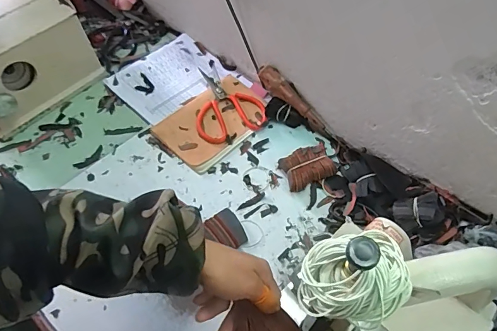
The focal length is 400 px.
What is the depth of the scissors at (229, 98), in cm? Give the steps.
Opposite edges: (211, 77), (212, 144)
True size across the view ≈ 13.6 cm
Size in the image = √((212 − 211)² + (144 − 77)²) = 67 px
Distance from the camera = focal length × true size / size in the image = 400 × 13.6 / 67 = 81.2 cm
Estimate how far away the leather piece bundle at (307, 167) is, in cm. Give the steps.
Opposite edges: (289, 188), (336, 164)
True size across the view ≈ 9.6 cm
Size in the image = √((336 − 289)² + (188 − 164)²) = 53 px
Distance from the camera = focal length × true size / size in the image = 400 × 9.6 / 53 = 72.5 cm
